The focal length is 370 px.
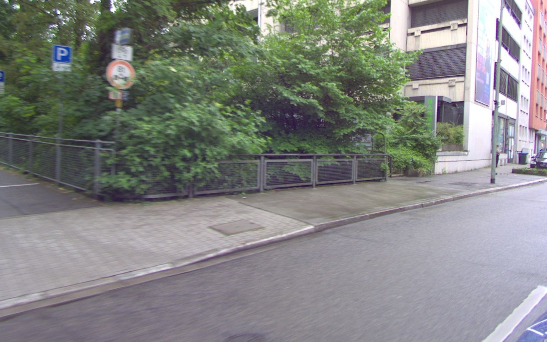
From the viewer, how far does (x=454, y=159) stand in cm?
2101

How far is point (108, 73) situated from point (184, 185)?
2806mm

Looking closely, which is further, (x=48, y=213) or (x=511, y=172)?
(x=511, y=172)

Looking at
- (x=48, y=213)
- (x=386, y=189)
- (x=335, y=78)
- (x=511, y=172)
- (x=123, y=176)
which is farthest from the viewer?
(x=511, y=172)

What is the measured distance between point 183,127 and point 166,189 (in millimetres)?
1398

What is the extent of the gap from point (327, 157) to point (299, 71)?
402 cm

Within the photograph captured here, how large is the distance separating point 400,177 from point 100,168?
1191 cm

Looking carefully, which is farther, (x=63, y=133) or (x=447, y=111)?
(x=447, y=111)

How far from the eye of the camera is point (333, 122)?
14.3 meters

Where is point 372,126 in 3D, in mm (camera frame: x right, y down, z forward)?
(3415, -1497, 13104)

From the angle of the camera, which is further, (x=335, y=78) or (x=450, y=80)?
(x=450, y=80)

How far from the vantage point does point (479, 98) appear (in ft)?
79.9

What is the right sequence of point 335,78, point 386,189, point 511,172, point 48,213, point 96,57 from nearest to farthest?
1. point 48,213
2. point 96,57
3. point 386,189
4. point 335,78
5. point 511,172

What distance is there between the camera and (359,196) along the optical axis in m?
9.90

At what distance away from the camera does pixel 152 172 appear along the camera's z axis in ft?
24.9

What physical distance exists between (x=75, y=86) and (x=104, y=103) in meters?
1.69

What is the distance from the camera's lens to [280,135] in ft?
45.8

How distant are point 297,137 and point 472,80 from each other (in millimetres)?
14928

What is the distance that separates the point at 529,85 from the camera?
38.5 meters

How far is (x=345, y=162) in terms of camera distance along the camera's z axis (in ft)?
50.1

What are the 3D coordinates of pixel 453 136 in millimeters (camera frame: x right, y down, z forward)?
(9460, -1787, 20356)

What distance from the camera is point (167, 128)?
753 centimetres

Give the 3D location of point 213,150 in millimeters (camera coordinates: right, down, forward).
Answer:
(-1343, -452, 8166)
